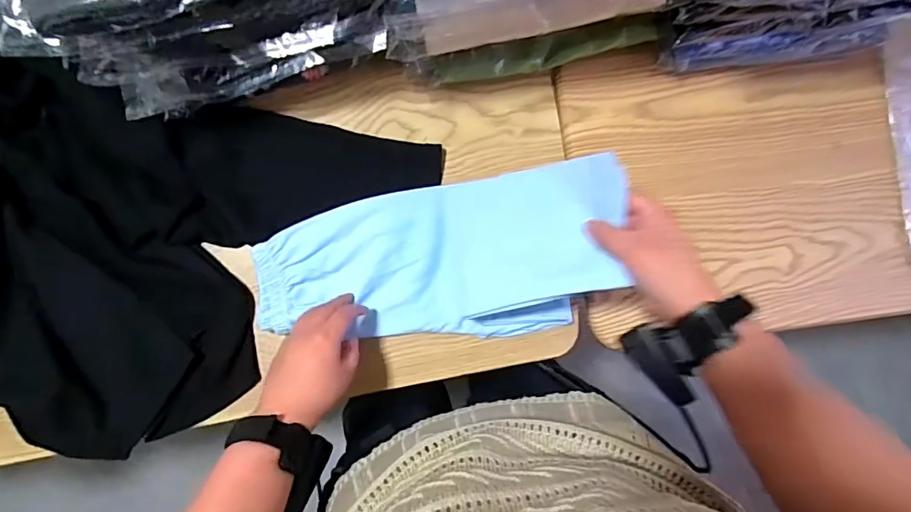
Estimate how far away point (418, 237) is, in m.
0.529
